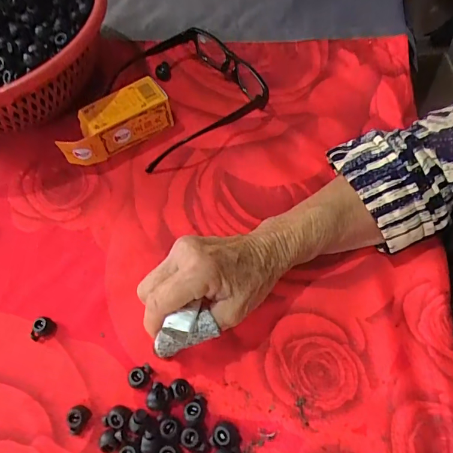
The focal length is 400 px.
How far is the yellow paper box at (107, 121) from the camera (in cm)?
40.5
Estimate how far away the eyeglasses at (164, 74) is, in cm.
42.9
